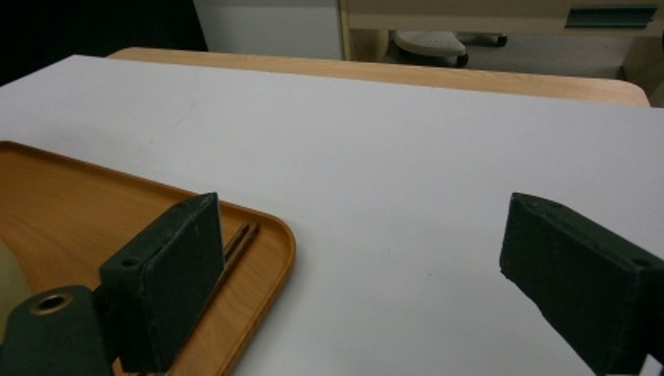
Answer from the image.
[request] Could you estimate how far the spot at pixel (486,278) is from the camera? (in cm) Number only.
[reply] 18.5
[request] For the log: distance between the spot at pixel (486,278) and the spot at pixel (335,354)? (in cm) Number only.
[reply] 9.1
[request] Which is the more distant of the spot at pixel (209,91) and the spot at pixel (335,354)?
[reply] spot at pixel (209,91)
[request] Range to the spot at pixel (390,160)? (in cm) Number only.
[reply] 26.9
